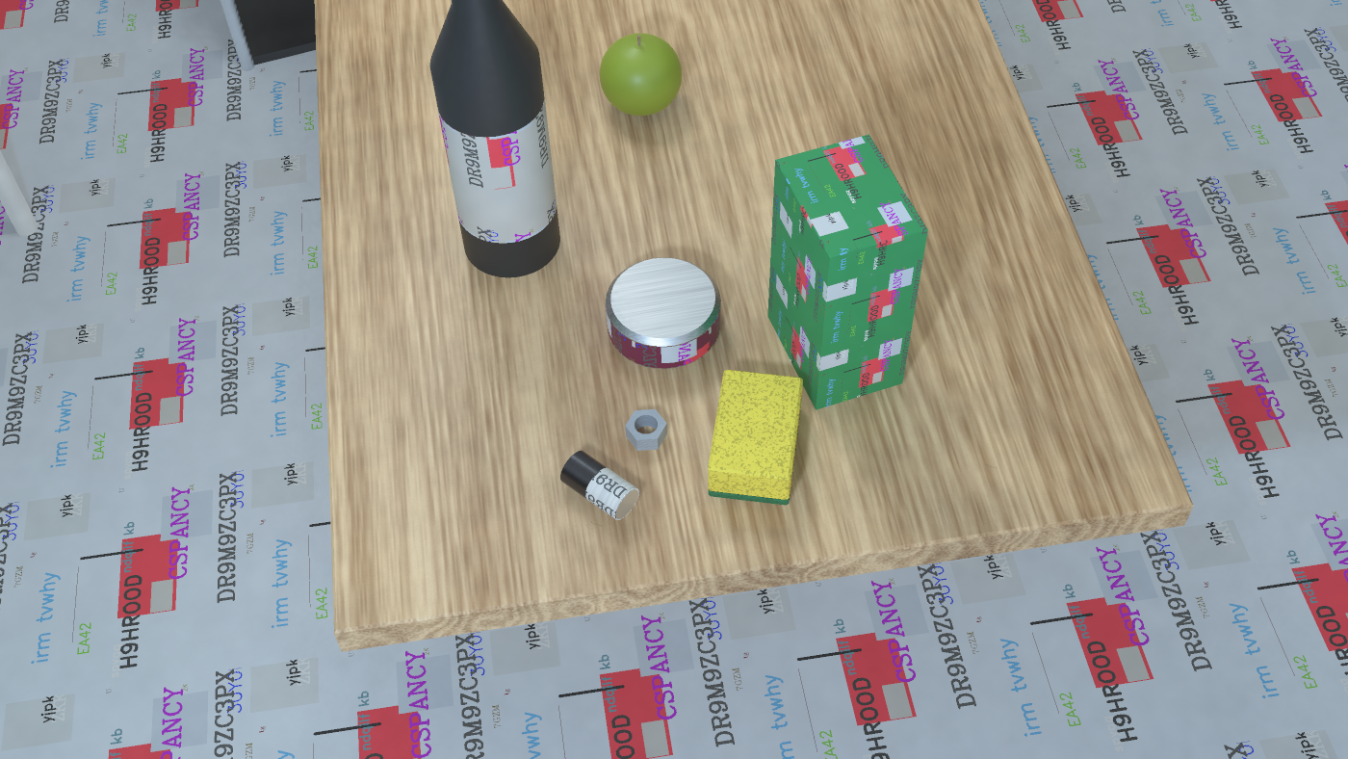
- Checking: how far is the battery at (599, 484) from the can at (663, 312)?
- around 14.9 cm
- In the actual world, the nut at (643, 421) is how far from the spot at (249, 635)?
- around 79.3 cm
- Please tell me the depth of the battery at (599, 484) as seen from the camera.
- around 105.7 cm
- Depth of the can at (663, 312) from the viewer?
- around 113.4 cm
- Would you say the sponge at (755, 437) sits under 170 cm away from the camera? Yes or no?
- yes
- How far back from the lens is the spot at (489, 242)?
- around 117.2 cm
